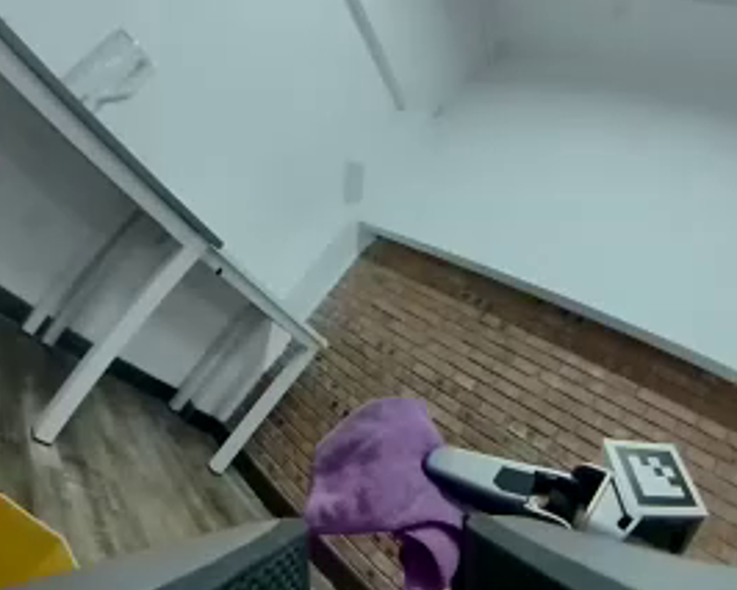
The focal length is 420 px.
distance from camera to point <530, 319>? Roughly 169.3cm
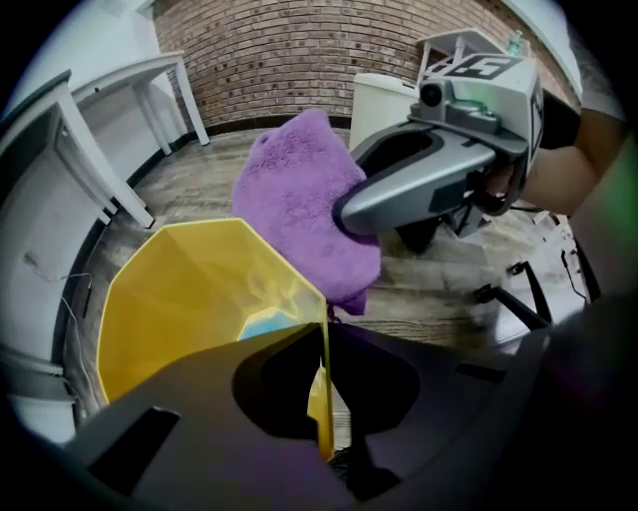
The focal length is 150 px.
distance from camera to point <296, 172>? Roughly 9.5cm
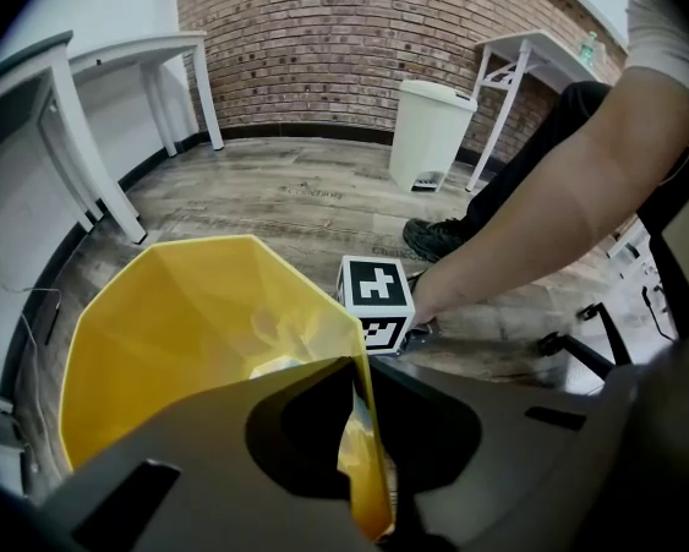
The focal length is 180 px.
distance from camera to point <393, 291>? Roughly 17.1cm
